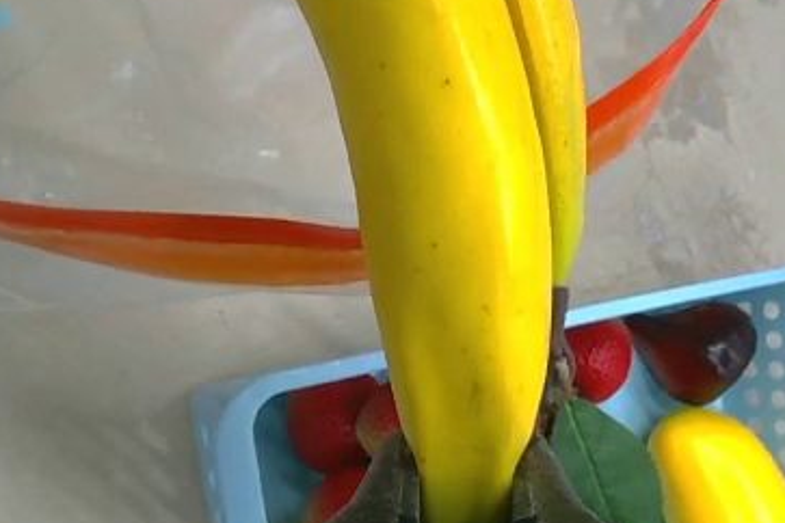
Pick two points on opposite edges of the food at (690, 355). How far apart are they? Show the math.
Real size ≈ 5.0 cm
Edges: (647, 364), (755, 344)
Size in pixels = √((755 − 647)² + (364 − 344)²) = 110 px
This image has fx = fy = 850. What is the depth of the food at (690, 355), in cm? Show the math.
Depth = focal length × real size / size in pixels = 850 × 5.0 / 110 = 38.6 cm
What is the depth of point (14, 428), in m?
0.27
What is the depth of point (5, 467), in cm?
26.9
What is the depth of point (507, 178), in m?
0.11
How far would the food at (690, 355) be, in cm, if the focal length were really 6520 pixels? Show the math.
Depth = focal length × real size / size in pixels = 6520 × 5.0 / 110 = 296.4 cm
